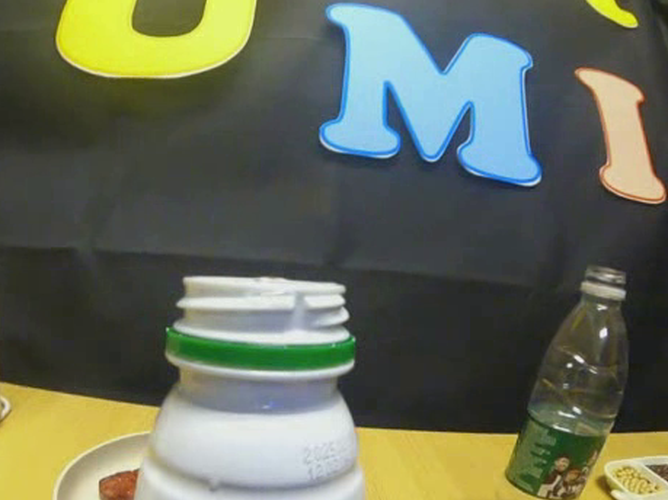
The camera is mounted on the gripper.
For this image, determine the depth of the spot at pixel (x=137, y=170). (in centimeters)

53.9

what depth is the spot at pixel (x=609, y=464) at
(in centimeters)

37.3

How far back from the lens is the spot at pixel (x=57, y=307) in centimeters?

50.5

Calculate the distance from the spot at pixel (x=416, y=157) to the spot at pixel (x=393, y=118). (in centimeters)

6.8

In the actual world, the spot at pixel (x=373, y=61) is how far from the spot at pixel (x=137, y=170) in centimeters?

36.0

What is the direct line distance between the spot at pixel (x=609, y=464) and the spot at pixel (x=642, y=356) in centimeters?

42.5

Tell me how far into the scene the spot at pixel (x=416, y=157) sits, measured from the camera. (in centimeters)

62.5

